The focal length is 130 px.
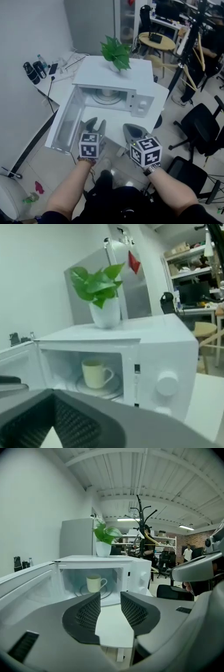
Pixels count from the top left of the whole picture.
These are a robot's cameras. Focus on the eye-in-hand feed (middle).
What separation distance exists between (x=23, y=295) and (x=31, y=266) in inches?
11.52

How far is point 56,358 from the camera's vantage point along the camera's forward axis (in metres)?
0.458

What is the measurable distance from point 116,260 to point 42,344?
69.5 cm

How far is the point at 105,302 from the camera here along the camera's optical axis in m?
0.353

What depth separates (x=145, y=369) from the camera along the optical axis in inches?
9.54

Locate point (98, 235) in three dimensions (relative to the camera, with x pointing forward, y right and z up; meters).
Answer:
(1.322, -0.062, 1.220)

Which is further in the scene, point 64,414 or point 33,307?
point 33,307

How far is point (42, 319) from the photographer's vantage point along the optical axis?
3.144 feet

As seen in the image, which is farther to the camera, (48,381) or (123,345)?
(48,381)

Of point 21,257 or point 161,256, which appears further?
point 161,256

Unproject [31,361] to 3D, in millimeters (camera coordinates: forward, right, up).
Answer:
(349, -252, -91)

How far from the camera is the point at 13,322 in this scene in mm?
780

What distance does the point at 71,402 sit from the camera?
0.085 m

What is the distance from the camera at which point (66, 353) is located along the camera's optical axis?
537mm

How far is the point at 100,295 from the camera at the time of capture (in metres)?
0.328

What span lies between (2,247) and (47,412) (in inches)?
50.86

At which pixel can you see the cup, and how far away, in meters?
(94, 373), 0.416 meters

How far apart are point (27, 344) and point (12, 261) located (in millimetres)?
933
